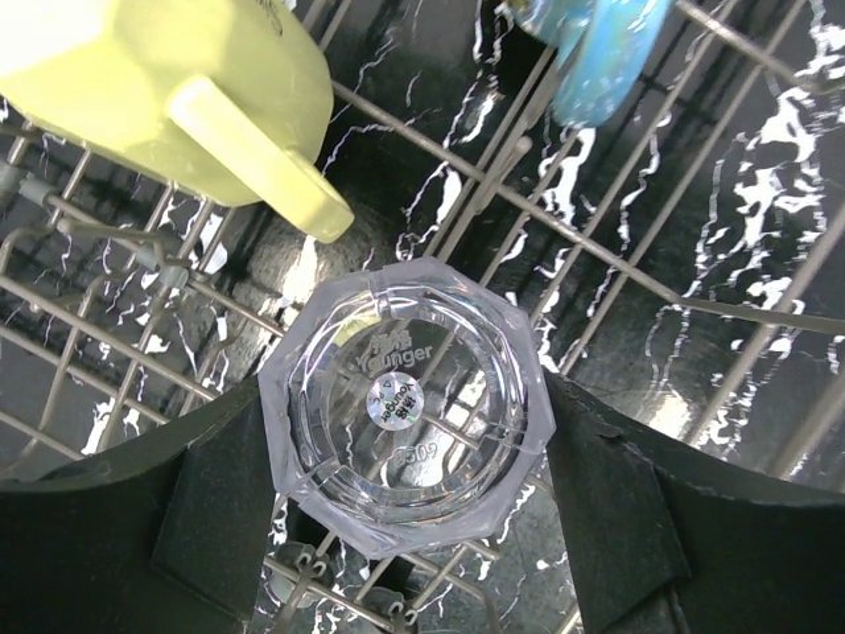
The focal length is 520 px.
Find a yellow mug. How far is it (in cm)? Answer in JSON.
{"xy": [203, 95], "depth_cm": 13.7}
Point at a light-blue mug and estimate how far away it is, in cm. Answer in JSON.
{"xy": [621, 29], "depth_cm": 13.3}
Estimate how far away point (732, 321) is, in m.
0.272
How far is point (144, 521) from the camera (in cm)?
6.9
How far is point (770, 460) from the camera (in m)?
0.280
